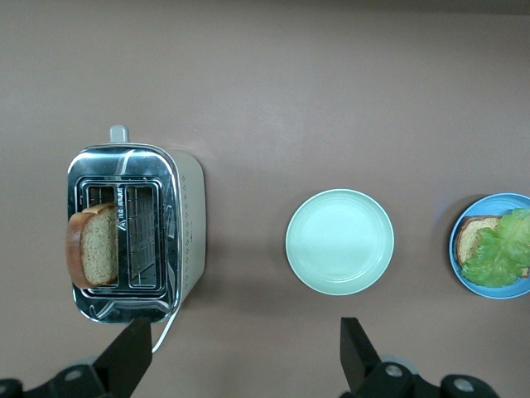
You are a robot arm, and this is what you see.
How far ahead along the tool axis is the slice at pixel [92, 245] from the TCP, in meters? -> 0.237 meters
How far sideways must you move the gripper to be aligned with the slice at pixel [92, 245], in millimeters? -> 211 millimeters to the left
